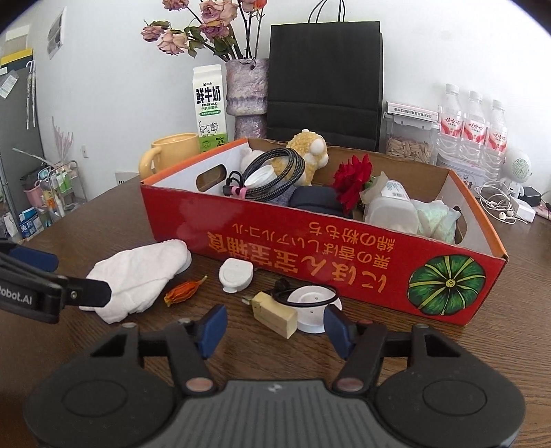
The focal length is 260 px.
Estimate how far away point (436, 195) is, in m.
0.316
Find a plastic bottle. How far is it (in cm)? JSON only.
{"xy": [473, 135], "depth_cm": 39.5}
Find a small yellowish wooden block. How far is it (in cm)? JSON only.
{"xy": [280, 318], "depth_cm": 16.0}
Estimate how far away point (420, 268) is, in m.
0.154
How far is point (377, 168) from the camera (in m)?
0.338
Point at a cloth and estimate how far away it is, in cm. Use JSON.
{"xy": [136, 274], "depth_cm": 19.6}
